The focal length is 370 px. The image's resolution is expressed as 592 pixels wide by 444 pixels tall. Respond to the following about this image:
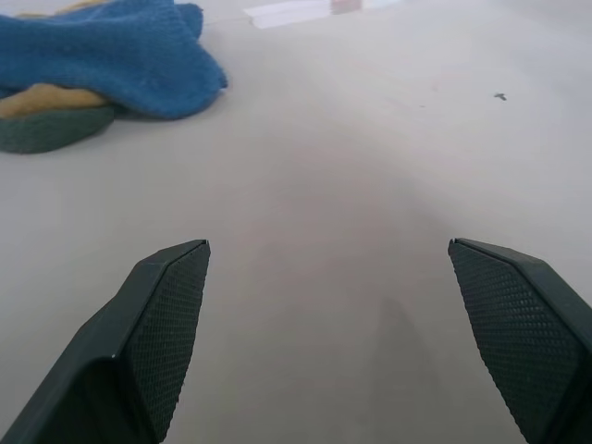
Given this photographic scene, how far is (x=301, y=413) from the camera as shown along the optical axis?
0.294 feet

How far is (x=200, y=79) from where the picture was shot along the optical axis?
0.656 feet

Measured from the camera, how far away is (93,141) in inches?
6.93

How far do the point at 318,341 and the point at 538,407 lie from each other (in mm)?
56

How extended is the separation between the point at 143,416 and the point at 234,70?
0.684ft

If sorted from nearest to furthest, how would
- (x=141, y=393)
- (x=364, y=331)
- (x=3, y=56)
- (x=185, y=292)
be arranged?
(x=141, y=393) → (x=185, y=292) → (x=364, y=331) → (x=3, y=56)

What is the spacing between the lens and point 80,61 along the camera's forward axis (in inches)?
7.28

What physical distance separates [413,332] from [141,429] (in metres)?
0.075

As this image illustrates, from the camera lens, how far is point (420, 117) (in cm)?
18.7

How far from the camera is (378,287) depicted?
0.118m

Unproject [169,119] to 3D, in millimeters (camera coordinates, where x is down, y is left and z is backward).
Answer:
(-54, 66, -189)

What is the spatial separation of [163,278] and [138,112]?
0.153 meters

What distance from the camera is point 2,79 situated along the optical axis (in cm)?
17.9

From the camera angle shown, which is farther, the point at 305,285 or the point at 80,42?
the point at 80,42

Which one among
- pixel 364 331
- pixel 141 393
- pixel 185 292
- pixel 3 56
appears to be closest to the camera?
pixel 141 393

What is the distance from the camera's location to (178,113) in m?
0.190

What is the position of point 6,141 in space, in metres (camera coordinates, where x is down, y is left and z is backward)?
(-0.040, 0.137, -0.171)

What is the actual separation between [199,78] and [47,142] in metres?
0.083

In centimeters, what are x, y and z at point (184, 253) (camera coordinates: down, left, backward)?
(0.7, 2.6, -8.4)

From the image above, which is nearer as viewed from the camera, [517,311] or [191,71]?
[517,311]

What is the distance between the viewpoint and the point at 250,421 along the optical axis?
82mm

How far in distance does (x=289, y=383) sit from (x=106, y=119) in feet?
0.523
